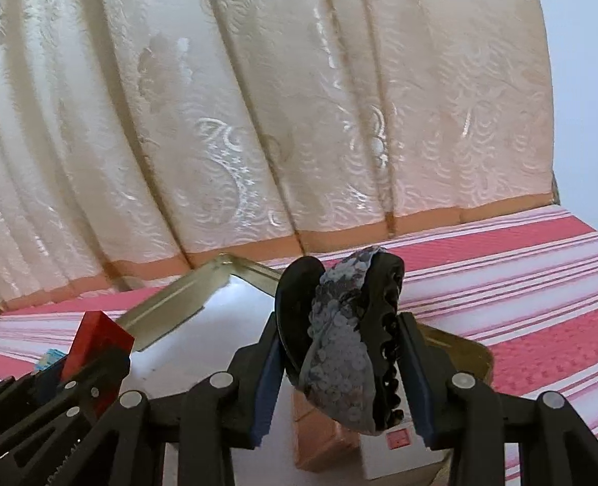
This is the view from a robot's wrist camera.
Please report the distance between the lens and the surface at (234, 425). Give it in inches. Answer in a sentence. Answer: In camera coordinates, the surface at (234, 425) has a depth of 2.6 inches.
The surface at (508, 260) — depth, in inches? Answer in a sentence. Answer: The distance from the camera to the surface at (508, 260) is 11.0 inches.
Report the depth value at the surface at (332, 124). Give it in inches. Answer in a sentence. Answer: In this image, the depth of the surface at (332, 124) is roughly 12.3 inches.
Which one is more distant from the lens: the surface at (432, 430) or the surface at (282, 469)? Answer in a sentence. Answer: When the surface at (432, 430) and the surface at (282, 469) are compared by camera distance, the farther is the surface at (282, 469).
Looking at this photo, what's the depth of the surface at (210, 102), in inches? Answer in a sentence. Answer: Looking through the camera, the surface at (210, 102) is about 11.8 inches away.
Please tell me the depth of the surface at (205, 155) as seen from the camera. Give it in inches. Answer in a sentence. Answer: In camera coordinates, the surface at (205, 155) has a depth of 13.1 inches.
How far apart, point to point, are the surface at (282, 469) and the surface at (234, 425), in inches? Answer in a sentence. Answer: Between the surface at (282, 469) and the surface at (234, 425), the distance is 5.2 inches.
What's the spatial distance between the surface at (332, 124) and the surface at (205, 155), in inches? Answer in a sentence. Answer: A straight line from the surface at (332, 124) to the surface at (205, 155) would be 5.7 inches long.
